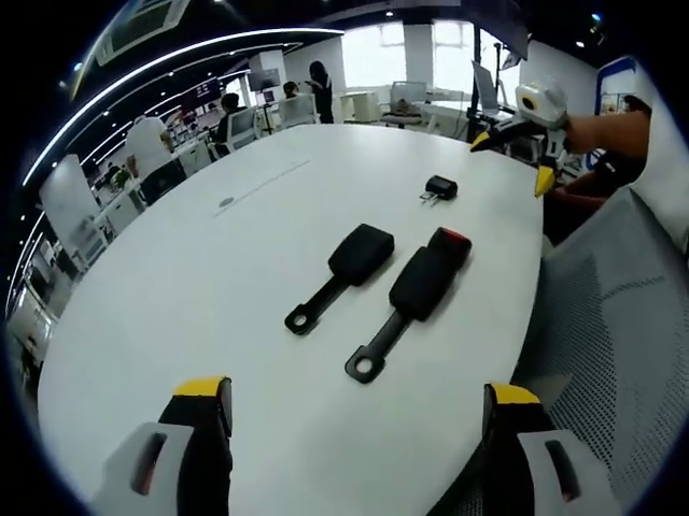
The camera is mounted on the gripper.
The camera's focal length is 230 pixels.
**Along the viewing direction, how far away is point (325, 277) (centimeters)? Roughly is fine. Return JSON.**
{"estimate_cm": 26}

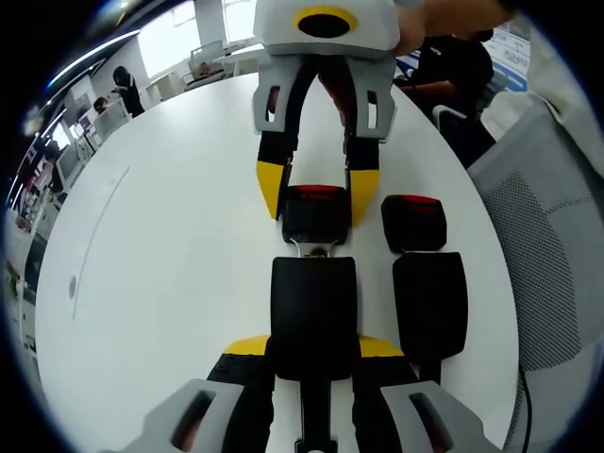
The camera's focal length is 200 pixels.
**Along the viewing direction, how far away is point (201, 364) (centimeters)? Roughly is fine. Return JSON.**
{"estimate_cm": 11}

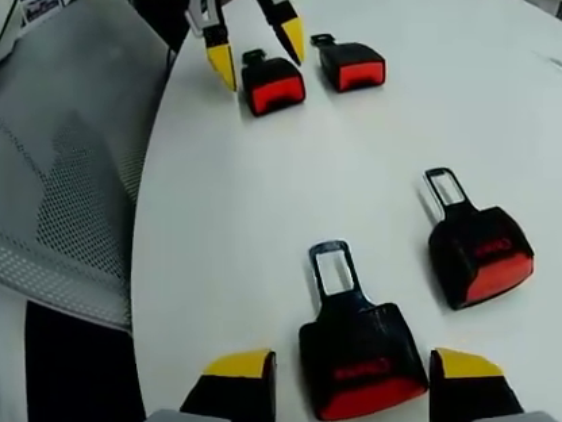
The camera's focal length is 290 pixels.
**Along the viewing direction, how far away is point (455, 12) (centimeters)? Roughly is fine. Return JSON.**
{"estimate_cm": 42}

